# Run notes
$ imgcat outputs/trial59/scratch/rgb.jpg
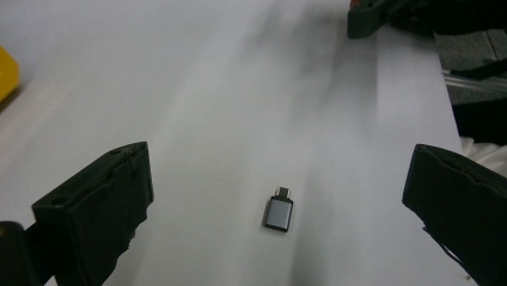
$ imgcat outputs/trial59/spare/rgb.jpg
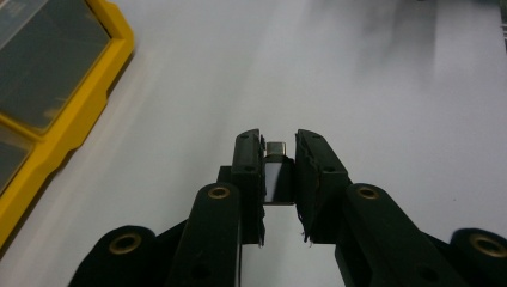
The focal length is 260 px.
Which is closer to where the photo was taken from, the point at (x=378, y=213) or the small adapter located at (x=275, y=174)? point at (x=378, y=213)
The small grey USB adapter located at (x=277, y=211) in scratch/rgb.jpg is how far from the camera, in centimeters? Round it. 16
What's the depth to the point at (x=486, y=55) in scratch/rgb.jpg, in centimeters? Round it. 119
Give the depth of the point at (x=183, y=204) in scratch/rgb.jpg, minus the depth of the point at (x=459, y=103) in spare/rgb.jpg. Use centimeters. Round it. -5
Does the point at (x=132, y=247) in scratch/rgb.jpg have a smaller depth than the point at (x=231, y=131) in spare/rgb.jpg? yes
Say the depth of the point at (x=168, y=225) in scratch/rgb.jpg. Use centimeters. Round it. 16
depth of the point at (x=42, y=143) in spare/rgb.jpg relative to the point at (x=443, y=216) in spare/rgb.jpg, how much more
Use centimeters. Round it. 3
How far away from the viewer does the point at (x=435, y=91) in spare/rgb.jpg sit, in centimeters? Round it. 23
